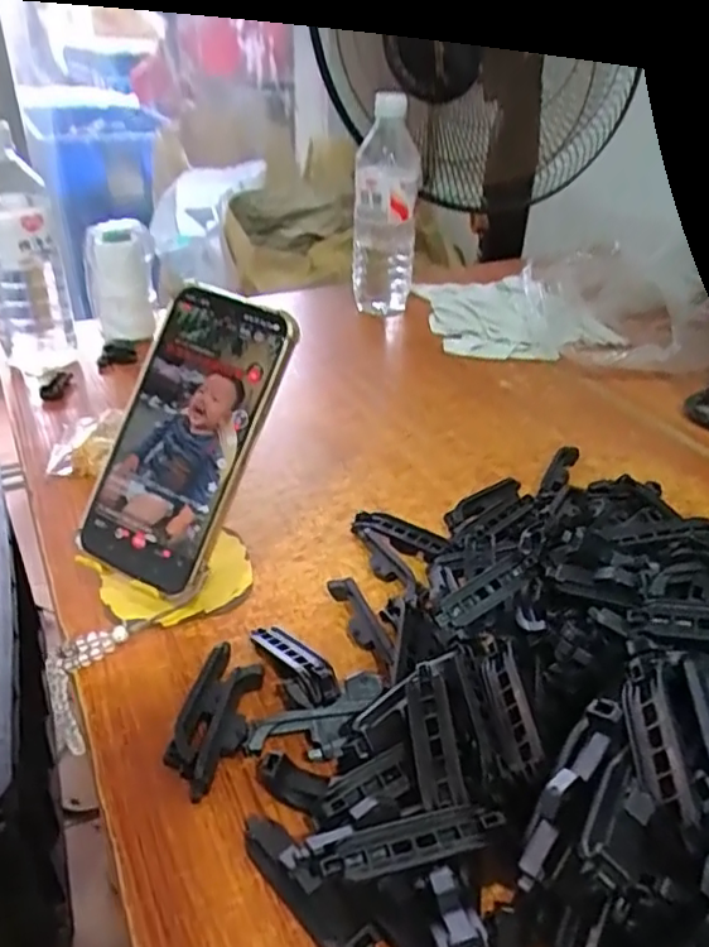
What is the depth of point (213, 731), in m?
0.345
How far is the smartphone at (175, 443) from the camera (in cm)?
40.0
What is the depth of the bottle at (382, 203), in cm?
80.2
